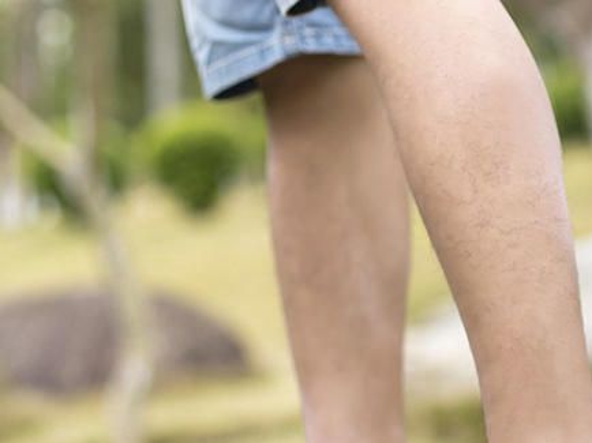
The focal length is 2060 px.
So how far away from us is the rolled shorts cuff @ (272, 56) in this picture?
1.54 metres.
So how far away from us is the spot at (540, 390) in this picture?
1.33 metres.
So how far away from us is the spot at (415, 123) in this picture?
1.33 metres.
So how far away from us is the spot at (468, 202) in this picture?
1.32 metres.
So how far away from us is the spot at (382, 312) in this picture?
1.62 metres.
